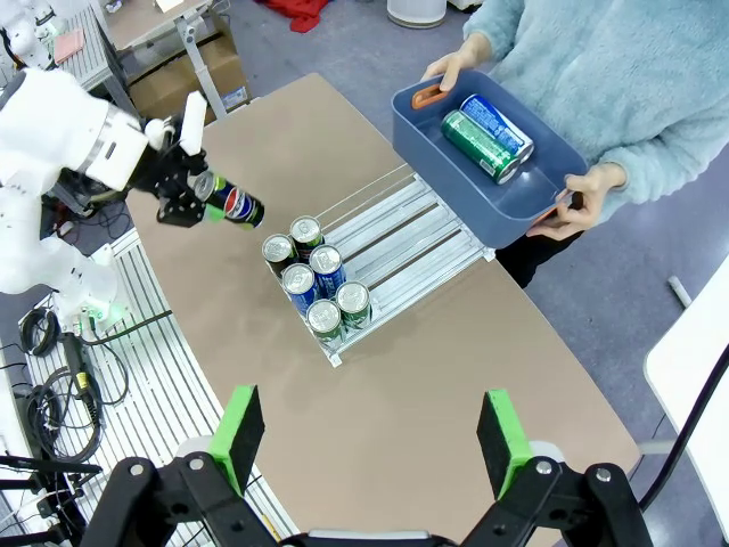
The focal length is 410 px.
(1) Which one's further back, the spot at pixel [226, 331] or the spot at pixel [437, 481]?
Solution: the spot at pixel [226, 331]
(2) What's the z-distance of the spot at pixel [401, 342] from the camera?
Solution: about 73.6 cm
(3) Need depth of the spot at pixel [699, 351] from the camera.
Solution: about 69.3 cm
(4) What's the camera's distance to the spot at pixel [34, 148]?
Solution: about 31.7 cm
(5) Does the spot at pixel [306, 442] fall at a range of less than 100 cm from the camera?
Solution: yes
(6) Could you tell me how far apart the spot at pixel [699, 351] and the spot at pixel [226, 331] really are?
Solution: about 102.8 cm
